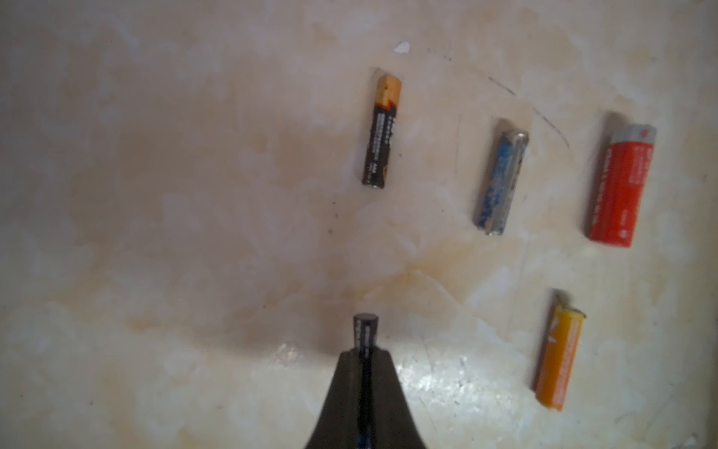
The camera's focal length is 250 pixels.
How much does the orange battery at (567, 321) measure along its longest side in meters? 0.043 m
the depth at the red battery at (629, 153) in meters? 0.104 m
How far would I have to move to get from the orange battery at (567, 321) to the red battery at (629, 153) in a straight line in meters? 0.071 m
